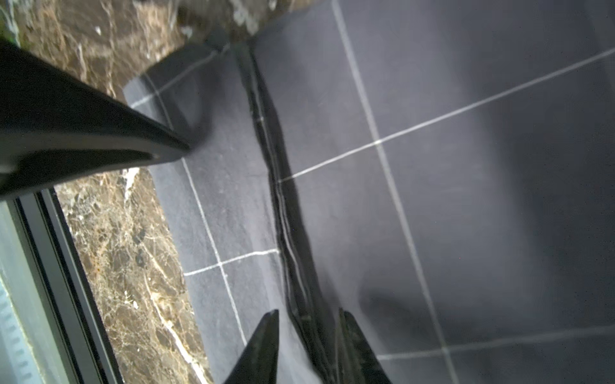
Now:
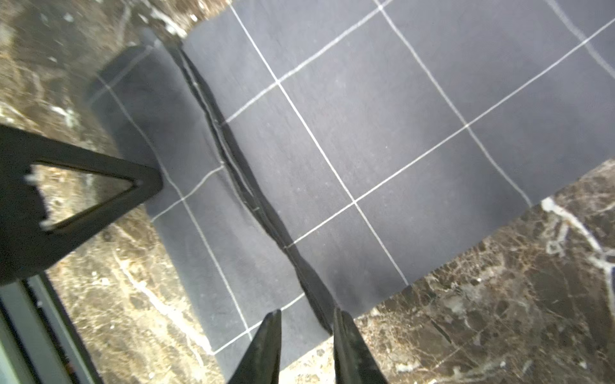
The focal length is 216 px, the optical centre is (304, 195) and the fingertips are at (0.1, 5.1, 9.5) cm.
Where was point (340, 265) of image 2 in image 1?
out of view
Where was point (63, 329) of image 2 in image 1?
[95, 325]
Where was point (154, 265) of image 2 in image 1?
[183, 310]
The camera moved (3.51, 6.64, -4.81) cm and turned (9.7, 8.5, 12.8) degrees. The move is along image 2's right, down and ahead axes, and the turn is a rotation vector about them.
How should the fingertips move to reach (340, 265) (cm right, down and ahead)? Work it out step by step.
Same point in image 1: out of view, so can't triangulate
Estimated depth ≈ 14.8 cm
Right of the camera ≈ 2.4 cm
Down from the camera ≈ 4.4 cm
Offset = (right, down, depth) - fingertips = (2.4, 4.4, 14.8) - (0.1, 5.1, 9.5) = (2.3, -0.7, 5.3) cm
Between the fingers? no
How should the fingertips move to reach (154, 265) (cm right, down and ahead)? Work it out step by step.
Same point in image 1: (183, 310)
Lens distortion: small
With the camera's turn undone = (183, 310) rotated by (-9.7, -8.5, -12.8) degrees = (158, 413)
Shift in y = 413 - 265 = 148 px
Pixels from centre = 413 - 195 = 218 px
Depth = (focal length × move down - pixels from centre × move ahead) / shift = (216 × 6.64 - 218 × (-4.81)) / 148 = (1434.24 - (-1048.58)) / 148 = 2482.82 / 148 = 16.8 cm
Right of the camera ≈ -11.7 cm
Down from the camera ≈ 5.0 cm
Offset = (right, down, depth) - fingertips = (-11.7, 5.0, 16.8) - (0.1, 5.1, 9.5) = (-11.8, -0.1, 7.3) cm
Between the fingers? no
